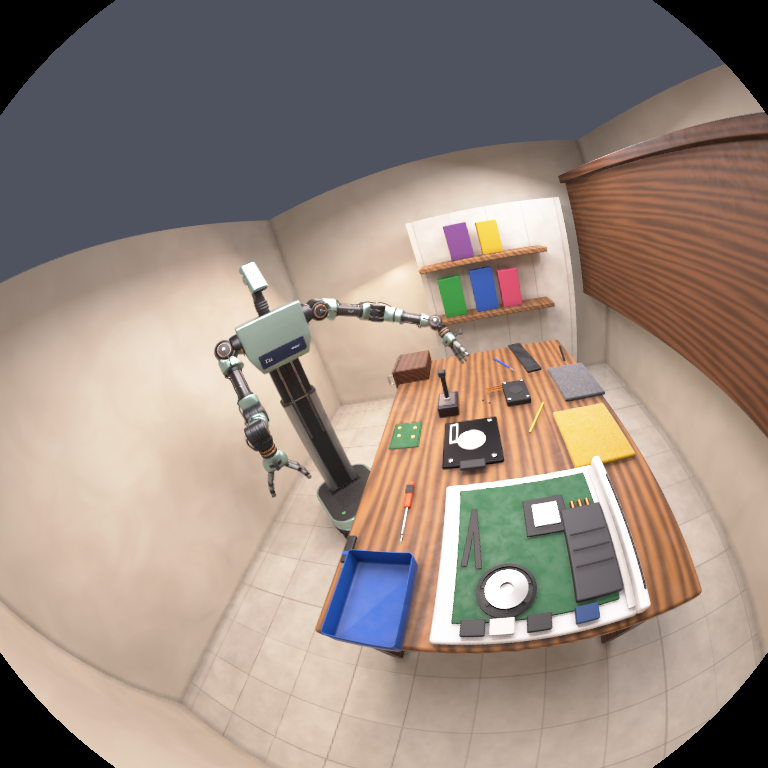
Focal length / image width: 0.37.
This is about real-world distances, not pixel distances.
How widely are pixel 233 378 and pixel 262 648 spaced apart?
1560 mm

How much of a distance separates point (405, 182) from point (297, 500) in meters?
2.892

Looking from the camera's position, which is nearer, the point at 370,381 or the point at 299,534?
the point at 299,534

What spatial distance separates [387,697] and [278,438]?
204.1 centimetres

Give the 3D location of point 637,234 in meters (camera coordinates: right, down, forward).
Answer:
(1.441, -0.850, 0.977)

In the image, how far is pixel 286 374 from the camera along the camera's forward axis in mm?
1434

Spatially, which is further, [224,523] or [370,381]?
[370,381]

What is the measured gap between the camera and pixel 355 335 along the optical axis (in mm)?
2905

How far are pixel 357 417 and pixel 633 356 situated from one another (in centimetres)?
285.2

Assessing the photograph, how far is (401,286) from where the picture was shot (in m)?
2.549

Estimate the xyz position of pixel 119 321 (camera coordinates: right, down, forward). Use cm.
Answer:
(-145.1, -34.3, 103.8)

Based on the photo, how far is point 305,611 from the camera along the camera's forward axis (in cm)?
123.7

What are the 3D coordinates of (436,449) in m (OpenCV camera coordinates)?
(0.219, 0.274, 1.145)

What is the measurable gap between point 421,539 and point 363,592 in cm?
24.7

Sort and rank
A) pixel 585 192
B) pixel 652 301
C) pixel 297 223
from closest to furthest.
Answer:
pixel 652 301
pixel 585 192
pixel 297 223

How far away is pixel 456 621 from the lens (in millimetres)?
496

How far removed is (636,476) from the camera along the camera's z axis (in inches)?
25.35

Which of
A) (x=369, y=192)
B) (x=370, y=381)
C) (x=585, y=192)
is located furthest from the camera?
(x=370, y=381)

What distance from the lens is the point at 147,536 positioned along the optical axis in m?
0.981

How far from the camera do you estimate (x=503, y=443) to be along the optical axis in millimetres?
1043

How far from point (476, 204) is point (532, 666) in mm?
3117

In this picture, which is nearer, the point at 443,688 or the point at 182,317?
the point at 443,688

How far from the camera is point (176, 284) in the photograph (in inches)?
56.30
